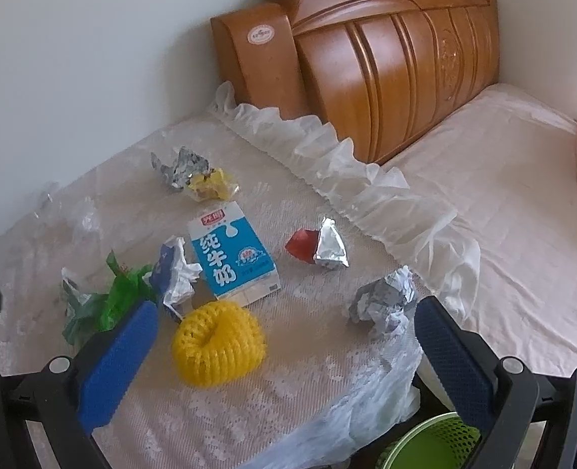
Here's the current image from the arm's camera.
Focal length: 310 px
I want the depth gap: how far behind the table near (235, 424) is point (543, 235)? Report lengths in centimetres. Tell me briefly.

Just about 42.5 cm.

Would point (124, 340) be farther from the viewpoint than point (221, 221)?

No

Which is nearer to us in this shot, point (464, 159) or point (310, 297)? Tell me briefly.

Point (310, 297) is nearer.

